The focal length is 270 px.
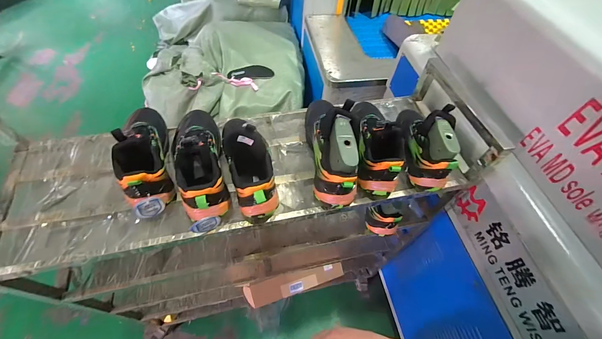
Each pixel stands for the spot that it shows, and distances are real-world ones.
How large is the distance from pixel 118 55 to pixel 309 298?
2.320 m

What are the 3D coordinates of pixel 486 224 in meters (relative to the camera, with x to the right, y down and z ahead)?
(0.445, 0.132, 0.659)

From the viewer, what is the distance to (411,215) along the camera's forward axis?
0.847 meters

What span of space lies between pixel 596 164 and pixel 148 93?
1633 millimetres

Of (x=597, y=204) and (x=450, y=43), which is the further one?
(x=450, y=43)

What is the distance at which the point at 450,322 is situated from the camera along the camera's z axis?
0.841 m

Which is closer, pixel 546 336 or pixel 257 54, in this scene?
pixel 546 336

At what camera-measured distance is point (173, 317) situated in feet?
3.879

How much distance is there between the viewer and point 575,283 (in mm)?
506

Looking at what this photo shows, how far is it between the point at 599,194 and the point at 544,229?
0.112m

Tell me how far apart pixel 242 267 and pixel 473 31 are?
94.2 centimetres

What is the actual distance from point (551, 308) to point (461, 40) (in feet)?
2.086

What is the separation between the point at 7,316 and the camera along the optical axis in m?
1.203

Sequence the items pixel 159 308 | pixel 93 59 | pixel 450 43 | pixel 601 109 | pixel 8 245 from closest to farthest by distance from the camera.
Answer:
1. pixel 601 109
2. pixel 8 245
3. pixel 450 43
4. pixel 159 308
5. pixel 93 59

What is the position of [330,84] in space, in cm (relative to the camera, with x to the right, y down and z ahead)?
(11.6, -33.3, 107.4)

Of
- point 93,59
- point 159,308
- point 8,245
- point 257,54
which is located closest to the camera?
point 8,245

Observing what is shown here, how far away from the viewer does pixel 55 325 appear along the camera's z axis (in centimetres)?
123.6

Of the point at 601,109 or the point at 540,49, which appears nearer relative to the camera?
the point at 601,109

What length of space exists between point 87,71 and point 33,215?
2.112 metres

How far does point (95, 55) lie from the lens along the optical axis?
7.254 feet

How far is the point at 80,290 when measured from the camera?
65.5 centimetres

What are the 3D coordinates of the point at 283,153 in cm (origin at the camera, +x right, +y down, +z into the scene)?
(-4.1, -3.8, 65.5)

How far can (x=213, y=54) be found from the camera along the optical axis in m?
1.321
